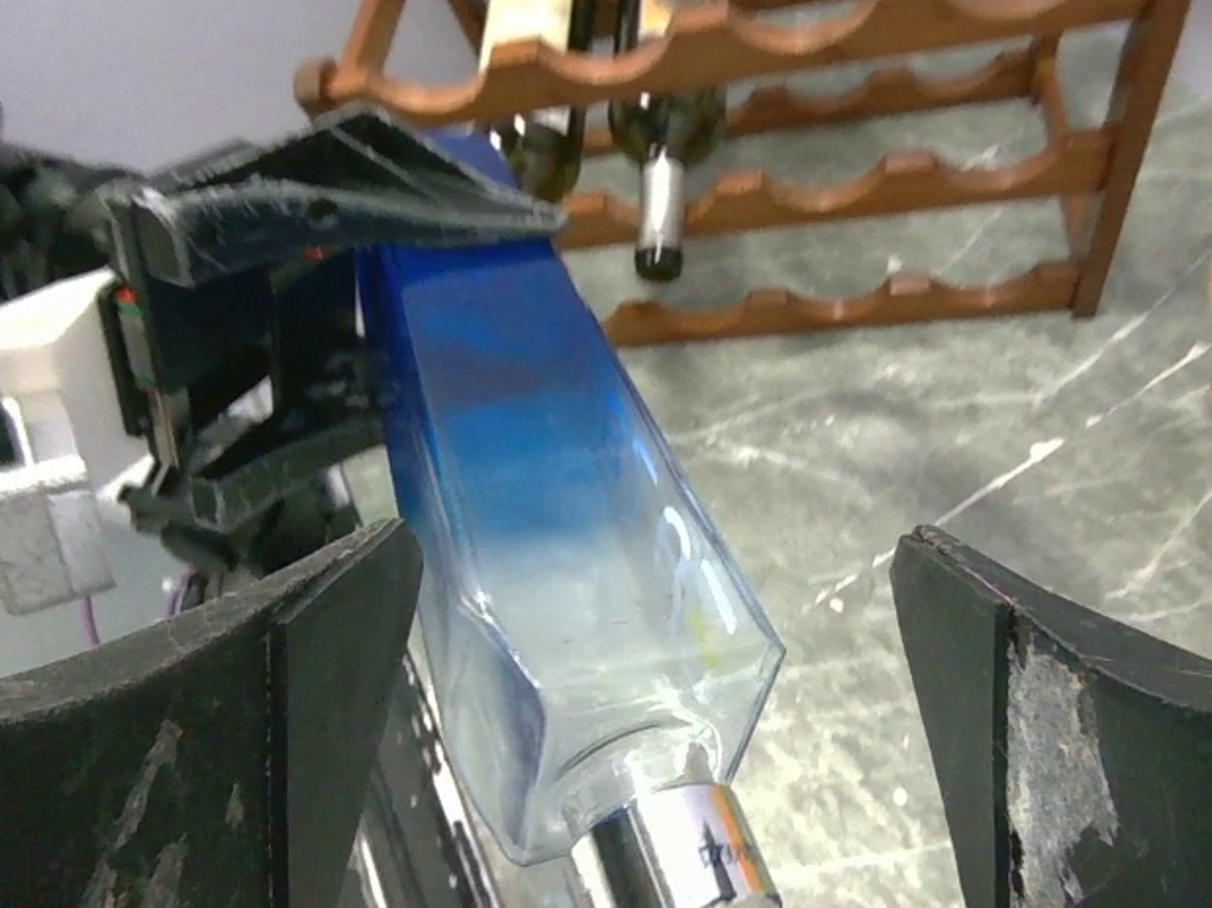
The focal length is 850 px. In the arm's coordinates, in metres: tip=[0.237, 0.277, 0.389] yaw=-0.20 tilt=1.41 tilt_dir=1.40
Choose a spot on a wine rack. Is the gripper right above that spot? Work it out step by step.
Wine rack: pixel (914, 14)
Spot straight below the gripper: (699, 610)
Error right in the picture ≈ 0.086 m
Error up in the picture ≈ 0.303 m
Picture right, in the arm's axes = (cos(yaw), sin(yaw)) = (cos(-0.20), sin(-0.20)) = (0.980, -0.199)
Picture up, in the arm's axes = (-sin(yaw), cos(yaw)) = (0.199, 0.980)
Move = error right · picture right + error up · picture up = 0.086 · (0.980, -0.199) + 0.303 · (0.199, 0.980) = (0.145, 0.280) m
New position = tip + move = (0.237, 0.277) + (0.145, 0.280) = (0.382, 0.557) m
Distance to move = √(0.145² + 0.280²) = 0.315 m
Lined up (within 0.02 m)? 0.315 ≥ 0.02, so no
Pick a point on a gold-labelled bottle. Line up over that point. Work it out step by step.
Gold-labelled bottle: pixel (665, 124)
Spot straight below the gripper: (699, 610)
Error right in the picture ≈ -0.052 m
Error up in the picture ≈ 0.363 m
Picture right, in the arm's axes = (cos(yaw), sin(yaw)) = (cos(-0.20), sin(-0.20)) = (0.980, -0.199)
Picture up, in the arm's axes = (-sin(yaw), cos(yaw)) = (0.199, 0.980)
Move = error right · picture right + error up · picture up = -0.052 · (0.980, -0.199) + 0.363 · (0.199, 0.980) = (0.021, 0.366) m
New position = tip + move = (0.237, 0.277) + (0.021, 0.366) = (0.258, 0.643) m
Distance to move = √(0.021² + 0.366²) = 0.367 m
Lined up before the move (within 0.02 m)? 0.367 ≥ 0.02, so no
